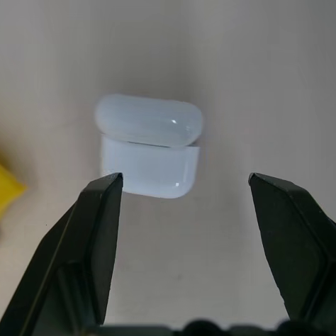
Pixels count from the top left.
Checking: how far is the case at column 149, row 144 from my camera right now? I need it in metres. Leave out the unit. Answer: 0.132
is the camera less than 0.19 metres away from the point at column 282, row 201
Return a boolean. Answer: True
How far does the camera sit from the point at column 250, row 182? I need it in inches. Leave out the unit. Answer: 4.2
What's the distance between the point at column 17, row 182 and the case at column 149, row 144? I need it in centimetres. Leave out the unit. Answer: 6.7
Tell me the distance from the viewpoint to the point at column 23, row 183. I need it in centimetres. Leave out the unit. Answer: 15.0
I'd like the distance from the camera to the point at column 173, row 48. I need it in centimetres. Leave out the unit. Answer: 13.0
